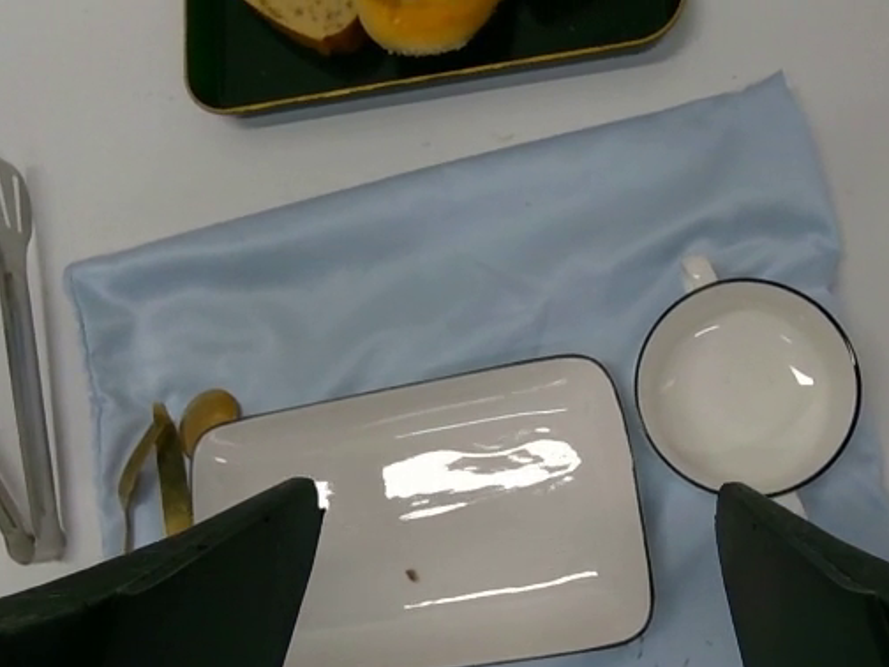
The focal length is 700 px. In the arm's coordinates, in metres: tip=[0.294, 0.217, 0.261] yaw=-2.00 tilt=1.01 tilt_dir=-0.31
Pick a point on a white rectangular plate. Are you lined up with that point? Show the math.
White rectangular plate: pixel (480, 542)
Going straight down, the gripper lands at: (612, 500)
Error right in the image ≈ -0.074 m
Error up in the image ≈ -0.023 m
Image right, in the arm's axes = (cos(yaw), sin(yaw)) = (cos(-2.00), sin(-2.00)) = (-0.416, -0.909)
Image up, in the arm's axes = (-sin(yaw), cos(yaw)) = (0.909, -0.416)
Move = error right × image right + error up × image up = -0.074 × (-0.416, -0.909) + (-0.023) × (0.909, -0.416) = (0.010, 0.077) m
Goal = tip + move = (0.294, 0.217) + (0.010, 0.077) = (0.304, 0.294) m
Distance to move = √(0.010² + 0.077²) = 0.078 m
Lined up (within 0.02 m)? 0.078 ≥ 0.02, so no
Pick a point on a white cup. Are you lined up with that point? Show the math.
White cup: pixel (747, 374)
Going straight down, the gripper lands at: (612, 500)
Error right in the image ≈ 0.071 m
Error up in the image ≈ 0.068 m
Image right, in the arm's axes = (cos(yaw), sin(yaw)) = (cos(-2.00), sin(-2.00)) = (-0.416, -0.909)
Image up, in the arm's axes = (-sin(yaw), cos(yaw)) = (0.909, -0.416)
Move = error right × image right + error up × image up = 0.071 × (-0.416, -0.909) + 0.068 × (0.909, -0.416) = (0.032, -0.093) m
Goal = tip + move = (0.294, 0.217) + (0.032, -0.093) = (0.326, 0.124) m
Distance to move = √(0.032² + (-0.093)²) = 0.098 m
Lined up (within 0.02 m)? 0.098 ≥ 0.02, so no
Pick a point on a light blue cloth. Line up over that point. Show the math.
Light blue cloth: pixel (544, 247)
Going straight down, the gripper lands at: (612, 500)
Error right in the image ≈ -0.039 m
Error up in the image ≈ 0.145 m
Image right, in the arm's axes = (cos(yaw), sin(yaw)) = (cos(-2.00), sin(-2.00)) = (-0.416, -0.909)
Image up, in the arm's axes = (-sin(yaw), cos(yaw)) = (0.909, -0.416)
Move = error right × image right + error up × image up = -0.039 × (-0.416, -0.909) + 0.145 × (0.909, -0.416) = (0.148, -0.025) m
Goal = tip + move = (0.294, 0.217) + (0.148, -0.025) = (0.442, 0.192) m
Distance to move = √(0.148² + (-0.025)²) = 0.150 m
Lined up before the move (within 0.02 m)? 0.150 ≥ 0.02, so no
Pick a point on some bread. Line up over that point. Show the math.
Bread: pixel (320, 18)
Going straight down, the gripper lands at: (612, 500)
Error right in the image ≈ -0.174 m
Error up in the image ≈ 0.290 m
Image right, in the arm's axes = (cos(yaw), sin(yaw)) = (cos(-2.00), sin(-2.00)) = (-0.416, -0.909)
Image up, in the arm's axes = (-sin(yaw), cos(yaw)) = (0.909, -0.416)
Move = error right × image right + error up × image up = -0.174 × (-0.416, -0.909) + 0.290 × (0.909, -0.416) = (0.336, 0.038) m
Goal = tip + move = (0.294, 0.217) + (0.336, 0.038) = (0.630, 0.255) m
Distance to move = √(0.336² + 0.038²) = 0.338 m
Lined up before the move (within 0.02 m)? 0.338 ≥ 0.02, so no
